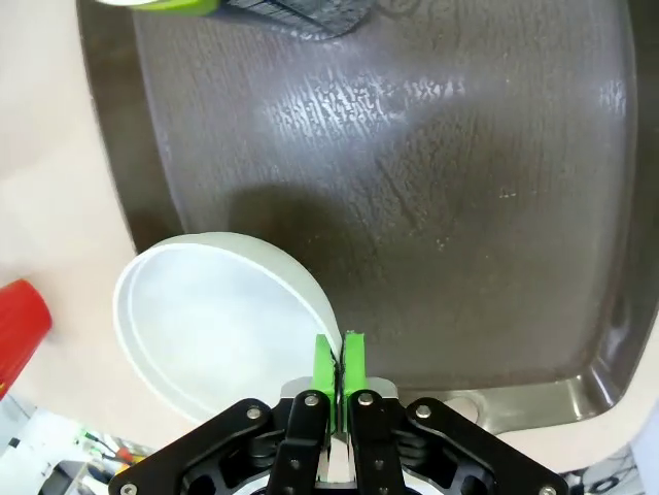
depth from camera for point (333,219)
I need it in cm.
roughly 18.5 cm
Measure the straight-line distance from point (48,138) to the tray at (432,186). I need it in cm.
roughly 24.9 cm
Checking: how far is the tray at (432,186) from my camera right now, in cm?
roughly 16.7 cm
Roughly how far is point (311,404) from the bowl at (217,321) in the actual scene, in cm?
roughly 8.9 cm
What distance separates point (48,138) from the camera, in cm?
roughly 19.6 cm
